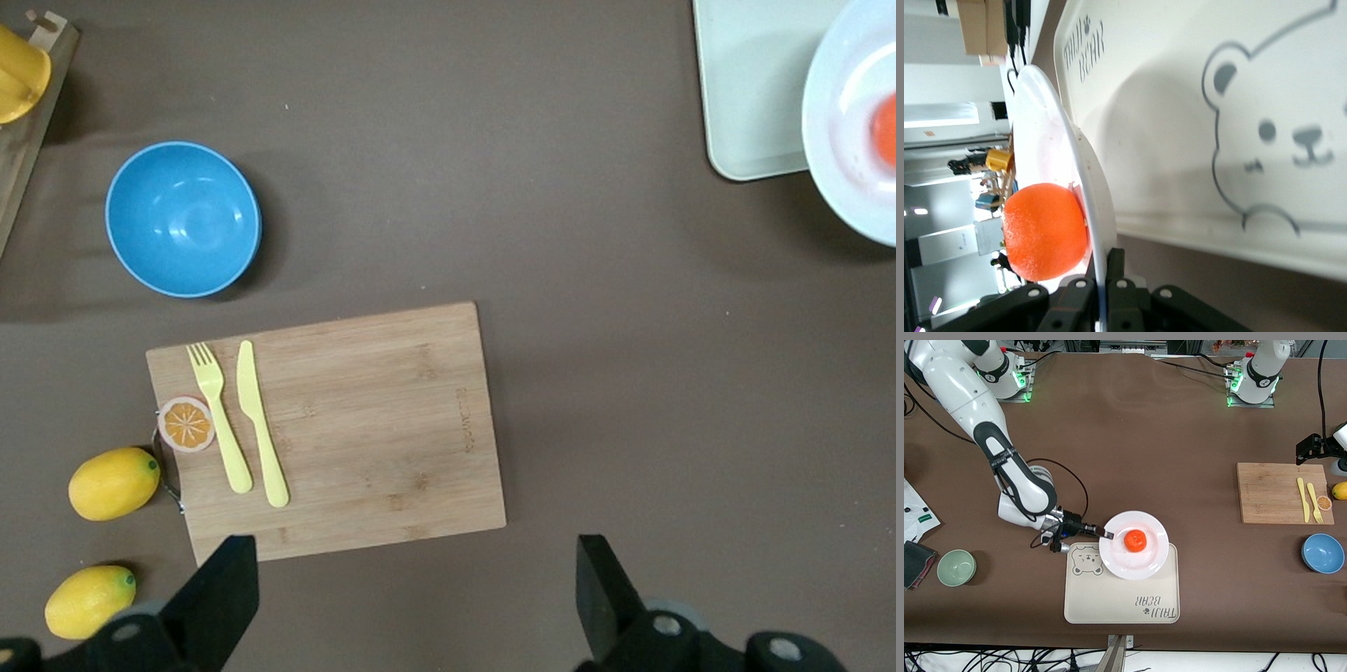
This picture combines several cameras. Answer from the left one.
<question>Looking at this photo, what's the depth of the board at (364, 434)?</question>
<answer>Maybe 21.5 inches.</answer>
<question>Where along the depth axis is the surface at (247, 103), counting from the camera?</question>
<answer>Depth: 20.1 inches.</answer>
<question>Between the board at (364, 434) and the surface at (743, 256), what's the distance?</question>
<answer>Looks like 16.5 inches.</answer>
